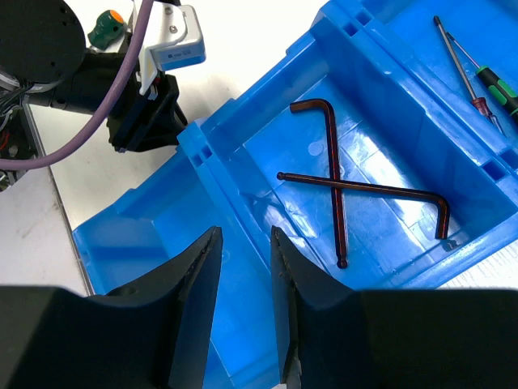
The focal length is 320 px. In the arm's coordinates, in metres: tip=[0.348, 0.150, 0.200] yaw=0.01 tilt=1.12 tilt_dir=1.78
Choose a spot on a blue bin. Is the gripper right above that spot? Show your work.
Blue bin: pixel (409, 134)
Where the gripper would land: (320, 249)
Offset right in the image ≈ 0.084 m
Offset up in the image ≈ 0.088 m
Image right, in the arm's axes = (cos(yaw), sin(yaw)) = (cos(0.01), sin(0.01)) = (1.000, 0.010)
Image up, in the arm's axes = (-sin(yaw), cos(yaw)) = (-0.010, 1.000)
Move = offset right * image right + offset up * image up = 0.084 * (1.000, 0.010) + 0.088 * (-0.010, 1.000) = (0.083, 0.089) m
Target = tip + move = (0.348, 0.150) + (0.083, 0.089) = (0.431, 0.239) m
Length of the move = sqrt(0.083^2 + 0.089^2) = 0.122 m
Lined up (within 0.02 m)? 0.122 >= 0.02, so no
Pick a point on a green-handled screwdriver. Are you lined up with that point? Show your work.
Green-handled screwdriver: pixel (497, 87)
Where the gripper would land: (320, 249)
Offset right in the image ≈ 0.159 m
Offset up in the image ≈ 0.135 m
Image right, in the arm's axes = (cos(yaw), sin(yaw)) = (cos(0.01), sin(0.01)) = (1.000, 0.010)
Image up, in the arm's axes = (-sin(yaw), cos(yaw)) = (-0.010, 1.000)
Move = offset right * image right + offset up * image up = 0.159 * (1.000, 0.010) + 0.135 * (-0.010, 1.000) = (0.158, 0.137) m
Target = tip + move = (0.348, 0.150) + (0.158, 0.137) = (0.506, 0.287) m
Length of the move = sqrt(0.158^2 + 0.137^2) = 0.209 m
Lined up (within 0.02 m)? 0.209 >= 0.02, so no
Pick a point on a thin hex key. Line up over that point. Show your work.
Thin hex key: pixel (400, 192)
Where the gripper would land: (320, 249)
Offset right in the image ≈ 0.077 m
Offset up in the image ≈ 0.051 m
Image right, in the arm's axes = (cos(yaw), sin(yaw)) = (cos(0.01), sin(0.01)) = (1.000, 0.010)
Image up, in the arm's axes = (-sin(yaw), cos(yaw)) = (-0.010, 1.000)
Move = offset right * image right + offset up * image up = 0.077 * (1.000, 0.010) + 0.051 * (-0.010, 1.000) = (0.076, 0.052) m
Target = tip + move = (0.348, 0.150) + (0.076, 0.052) = (0.424, 0.202) m
Length of the move = sqrt(0.076^2 + 0.052^2) = 0.092 m
Lined up before moving (within 0.02 m)? 0.092 >= 0.02, so no
